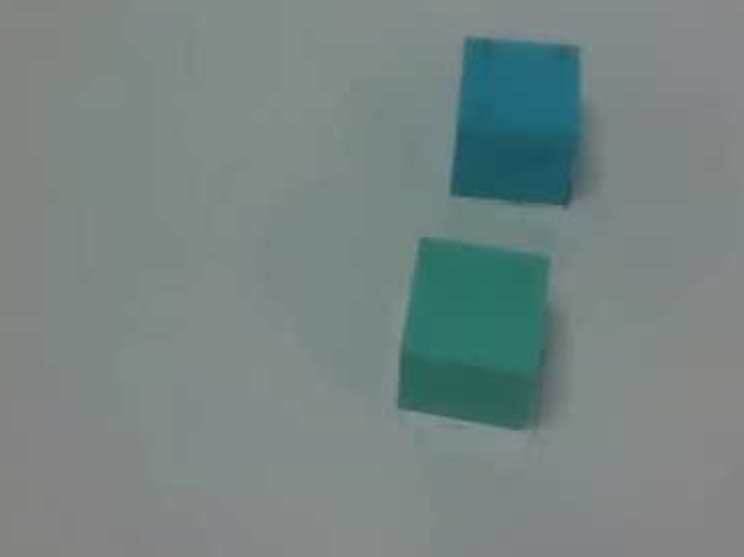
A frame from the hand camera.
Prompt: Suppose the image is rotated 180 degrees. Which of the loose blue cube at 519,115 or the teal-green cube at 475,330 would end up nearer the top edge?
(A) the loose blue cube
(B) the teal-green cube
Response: B

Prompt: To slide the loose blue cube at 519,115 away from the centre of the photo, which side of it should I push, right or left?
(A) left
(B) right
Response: A

